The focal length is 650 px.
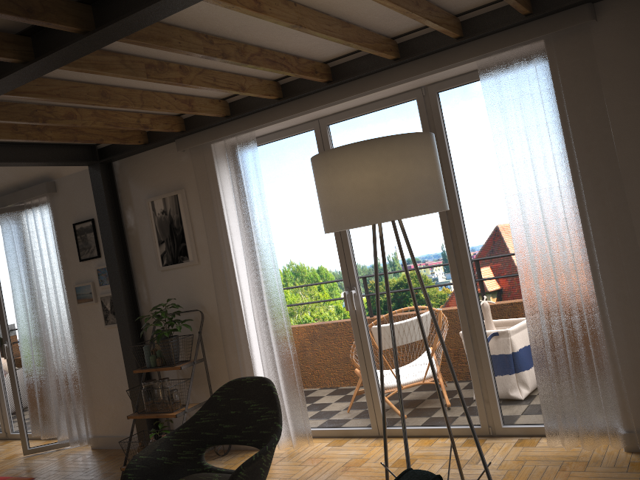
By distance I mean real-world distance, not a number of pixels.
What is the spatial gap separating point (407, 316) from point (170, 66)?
2180 millimetres

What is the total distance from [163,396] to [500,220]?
2.68 metres

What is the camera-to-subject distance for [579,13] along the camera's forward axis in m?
3.31

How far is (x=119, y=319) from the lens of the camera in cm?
524

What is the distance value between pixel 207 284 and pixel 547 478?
2.71 metres

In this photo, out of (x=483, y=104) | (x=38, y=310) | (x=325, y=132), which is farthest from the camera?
(x=38, y=310)

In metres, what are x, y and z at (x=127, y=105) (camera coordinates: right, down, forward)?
(-1.10, -0.77, 3.75)

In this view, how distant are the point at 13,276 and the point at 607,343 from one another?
4.98 meters

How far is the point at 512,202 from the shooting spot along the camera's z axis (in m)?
3.65

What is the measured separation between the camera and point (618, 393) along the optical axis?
137 inches

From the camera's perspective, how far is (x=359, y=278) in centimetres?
452

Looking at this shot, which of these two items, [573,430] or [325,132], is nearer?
[573,430]

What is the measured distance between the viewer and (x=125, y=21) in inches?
95.0

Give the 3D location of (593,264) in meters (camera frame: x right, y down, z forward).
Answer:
(1.46, 0.13, 3.48)

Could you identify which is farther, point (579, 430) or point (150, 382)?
point (150, 382)

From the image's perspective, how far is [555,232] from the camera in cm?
350

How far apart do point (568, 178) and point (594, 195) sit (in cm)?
16

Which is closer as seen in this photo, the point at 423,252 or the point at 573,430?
the point at 573,430

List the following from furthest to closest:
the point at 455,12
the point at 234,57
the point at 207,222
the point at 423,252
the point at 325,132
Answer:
the point at 207,222 → the point at 325,132 → the point at 423,252 → the point at 455,12 → the point at 234,57

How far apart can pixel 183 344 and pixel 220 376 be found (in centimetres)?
41

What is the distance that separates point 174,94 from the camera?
413 cm

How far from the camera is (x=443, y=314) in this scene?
422 cm

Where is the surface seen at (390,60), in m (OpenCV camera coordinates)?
(0.42, -1.07, 3.85)
